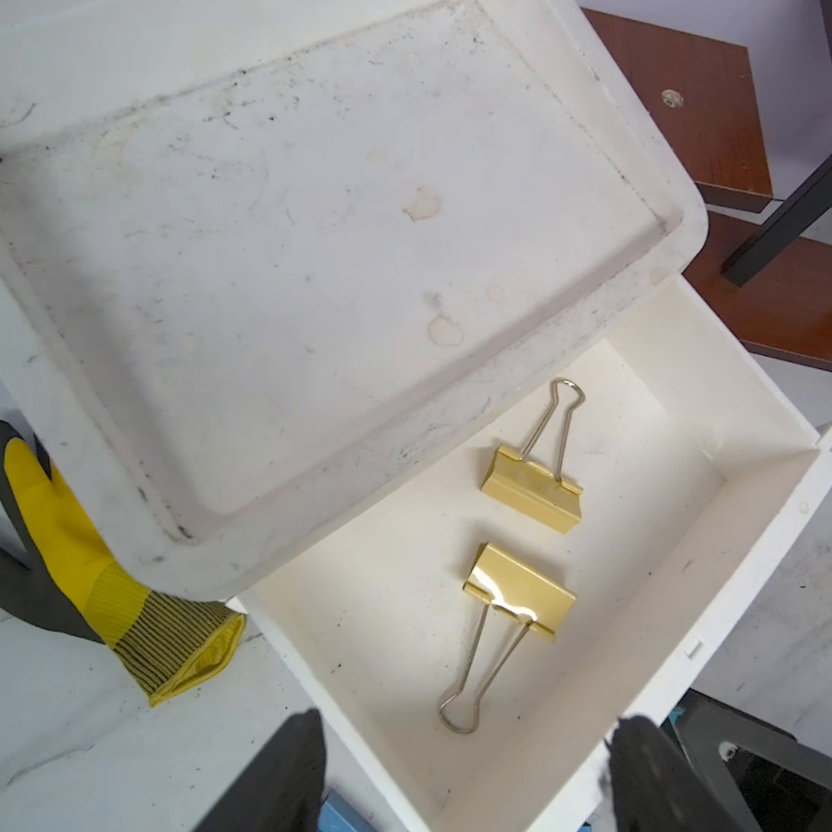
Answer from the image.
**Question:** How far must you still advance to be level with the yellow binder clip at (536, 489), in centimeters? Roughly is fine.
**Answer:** 17 centimeters

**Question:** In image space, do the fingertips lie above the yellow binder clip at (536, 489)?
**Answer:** no

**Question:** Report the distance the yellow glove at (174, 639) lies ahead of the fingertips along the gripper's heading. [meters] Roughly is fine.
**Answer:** 0.19 meters

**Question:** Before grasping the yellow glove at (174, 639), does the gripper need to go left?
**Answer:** yes

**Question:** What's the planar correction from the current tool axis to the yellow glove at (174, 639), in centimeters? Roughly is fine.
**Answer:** 20 centimeters left, then 17 centimeters down

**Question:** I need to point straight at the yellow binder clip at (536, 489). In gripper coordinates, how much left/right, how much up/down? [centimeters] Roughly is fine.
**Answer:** 3 centimeters right, then 5 centimeters down

